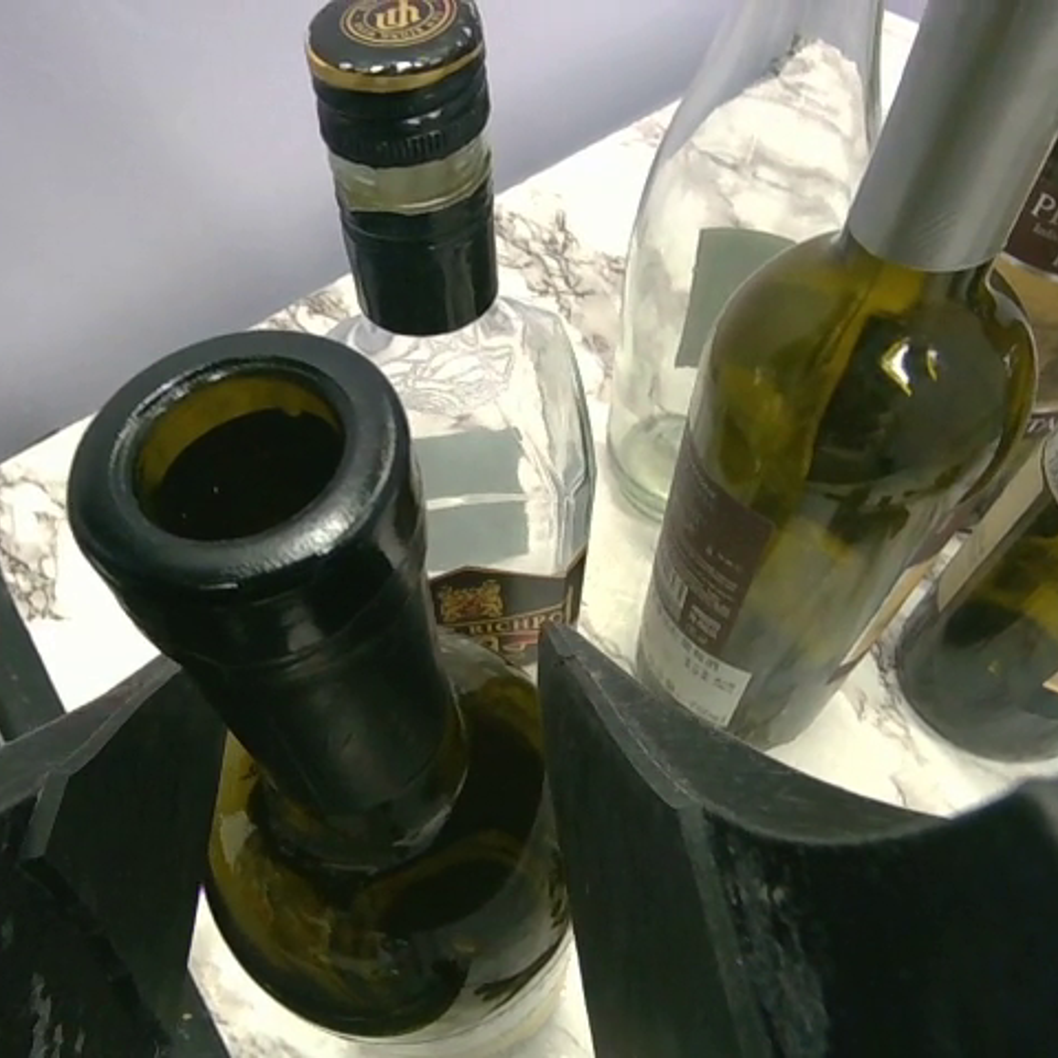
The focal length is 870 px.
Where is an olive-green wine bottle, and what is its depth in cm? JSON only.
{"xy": [865, 384], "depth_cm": 18.2}
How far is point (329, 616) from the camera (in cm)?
7.0
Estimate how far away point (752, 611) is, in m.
0.245
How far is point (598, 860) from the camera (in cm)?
9.7
